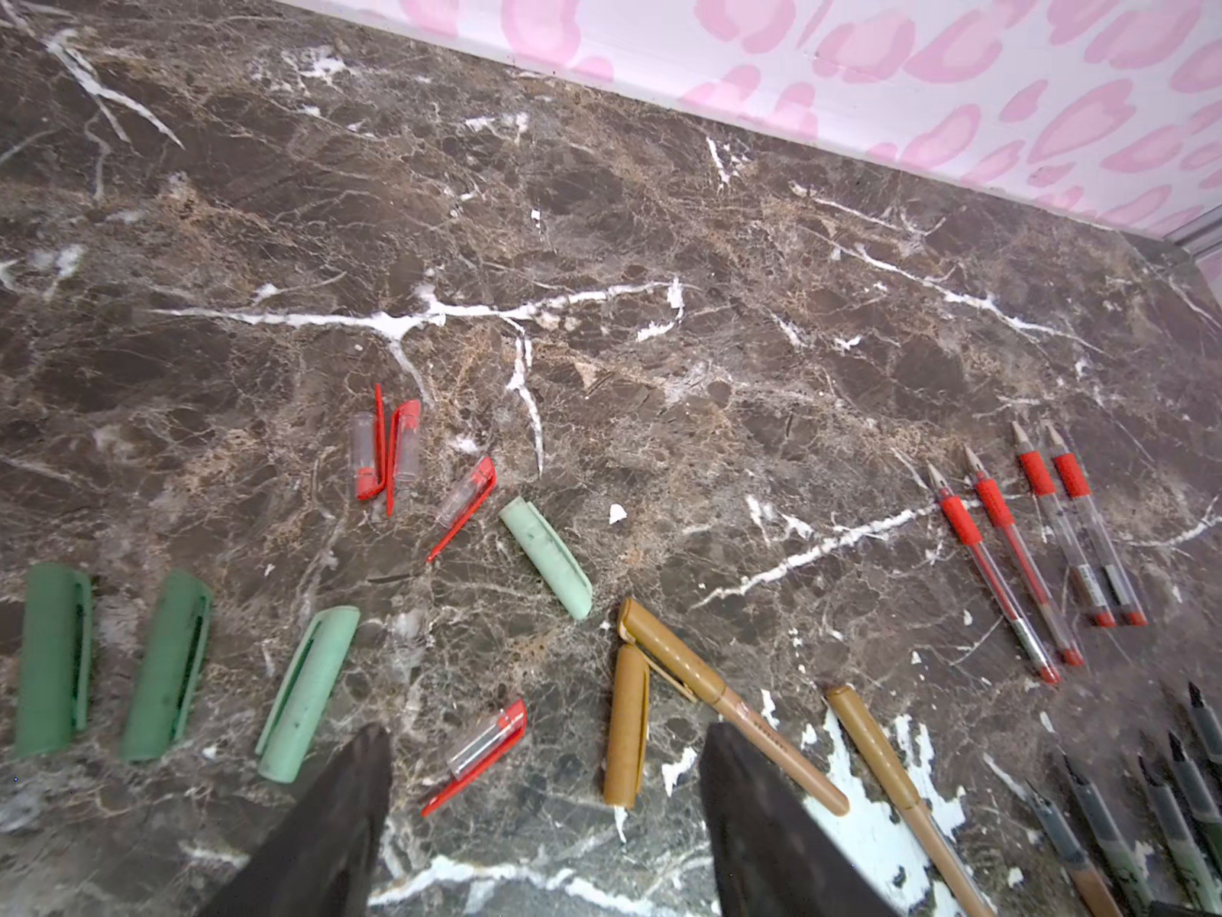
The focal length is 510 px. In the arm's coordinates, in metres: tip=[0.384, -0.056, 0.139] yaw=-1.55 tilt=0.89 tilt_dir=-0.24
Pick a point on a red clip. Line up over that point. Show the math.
Red clip: at (476, 745)
Going straight down, the gripper lands at: (451, 710)
Gap right in the picture ≈ 0.010 m
Gap up in the picture ≈ -0.012 m
Picture right, in the arm's axes = (cos(yaw), sin(yaw)) = (cos(-1.55), sin(-1.55)) = (0.021, -1.000)
Picture up, in the arm's axes = (-sin(yaw), cos(yaw)) = (1.000, 0.021)
Move = gap right × picture right + gap up × picture up = 0.010 × (0.021, -1.000) + (-0.012) × (1.000, 0.021) = (-0.012, -0.010) m
Target = tip + move = (0.384, -0.056) + (-0.012, -0.010) = (0.372, -0.066) m
Length of the move = √((-0.012)² + (-0.010)²) = 0.016 m
Lined up before moving (within 0.02 m)? 0.016 < 0.02, so yes
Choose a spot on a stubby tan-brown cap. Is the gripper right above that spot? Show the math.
Stubby tan-brown cap: at (628, 726)
Going straight down, the gripper lands at: (451, 710)
Gap right in the picture ≈ 0.074 m
Gap up in the picture ≈ -0.007 m
Picture right, in the arm's axes = (cos(yaw), sin(yaw)) = (cos(-1.55), sin(-1.55)) = (0.021, -1.000)
Picture up, in the arm's axes = (-sin(yaw), cos(yaw)) = (1.000, 0.021)
Move = gap right × picture right + gap up × picture up = 0.074 × (0.021, -1.000) + (-0.007) × (1.000, 0.021) = (-0.005, -0.074) m
Target = tip + move = (0.384, -0.056) + (-0.005, -0.074) = (0.379, -0.130) m
Length of the move = √((-0.005)² + (-0.074)²) = 0.074 m
Lined up (within 0.02 m)? 0.074 ≥ 0.02, so no
